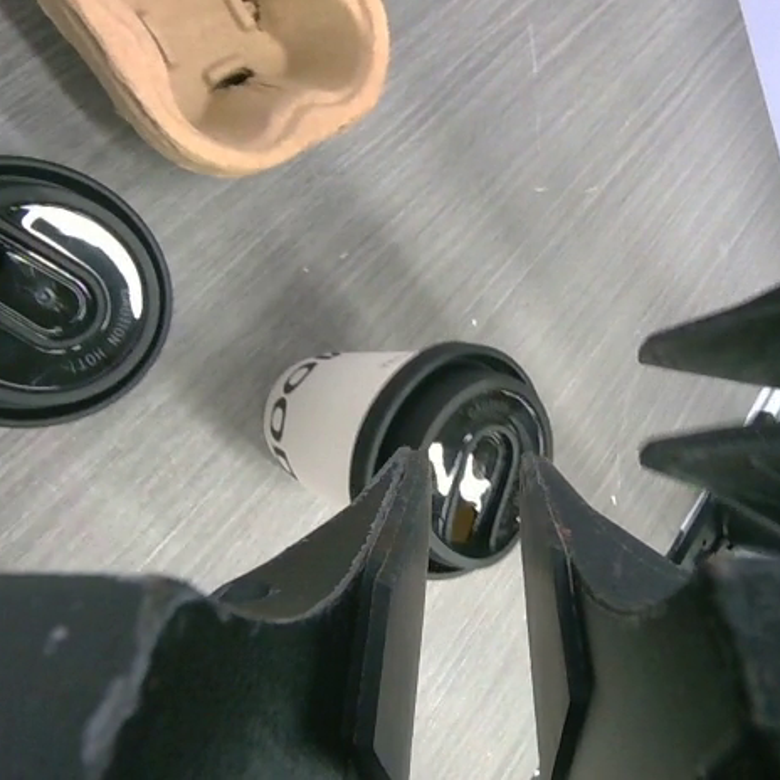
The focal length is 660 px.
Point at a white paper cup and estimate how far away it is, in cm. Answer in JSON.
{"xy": [461, 402], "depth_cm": 21.9}
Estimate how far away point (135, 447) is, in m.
0.272
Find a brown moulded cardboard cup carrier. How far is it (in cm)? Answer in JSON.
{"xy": [237, 69], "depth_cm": 26.3}
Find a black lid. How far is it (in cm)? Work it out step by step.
Pixel: (57, 271)
Opposite edges: (59, 167), (59, 421)
Size in pixels = 421 - 167 = 254 px
True size ~ 8.5 cm
Depth = focal length * true size / size in pixels = 660 * 8.5 / 254 = 22.1 cm
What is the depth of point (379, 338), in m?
0.344
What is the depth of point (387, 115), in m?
0.332
